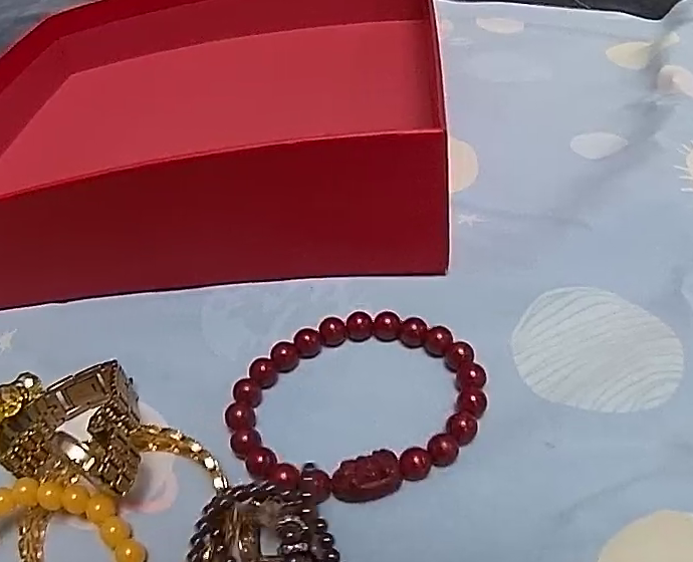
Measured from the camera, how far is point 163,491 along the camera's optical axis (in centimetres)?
14.5

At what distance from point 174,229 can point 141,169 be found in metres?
0.023

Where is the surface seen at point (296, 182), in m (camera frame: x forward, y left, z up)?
(0.167, 0.013, 0.027)

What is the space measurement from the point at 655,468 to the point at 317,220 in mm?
110

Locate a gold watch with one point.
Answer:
[76, 415]

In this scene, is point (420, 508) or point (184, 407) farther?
point (184, 407)

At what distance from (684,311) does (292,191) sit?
11.7 cm

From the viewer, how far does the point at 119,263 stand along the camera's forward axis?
191 millimetres

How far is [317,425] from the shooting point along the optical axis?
0.155 m

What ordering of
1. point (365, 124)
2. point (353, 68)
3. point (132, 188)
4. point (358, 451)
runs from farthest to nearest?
1. point (353, 68)
2. point (365, 124)
3. point (132, 188)
4. point (358, 451)

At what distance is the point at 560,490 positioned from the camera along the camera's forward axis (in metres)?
0.132

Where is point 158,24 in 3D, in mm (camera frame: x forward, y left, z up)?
(365, 114, 171)

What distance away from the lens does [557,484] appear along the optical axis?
5.24 inches

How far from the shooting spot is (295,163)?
162 mm

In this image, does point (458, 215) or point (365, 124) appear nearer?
point (458, 215)

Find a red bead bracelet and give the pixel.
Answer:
(357, 404)

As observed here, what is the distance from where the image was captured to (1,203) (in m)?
0.173

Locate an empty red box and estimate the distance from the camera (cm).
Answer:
[207, 135], 27.8 cm

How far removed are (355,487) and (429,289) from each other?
0.070 meters

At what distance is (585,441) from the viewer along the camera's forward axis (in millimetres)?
140
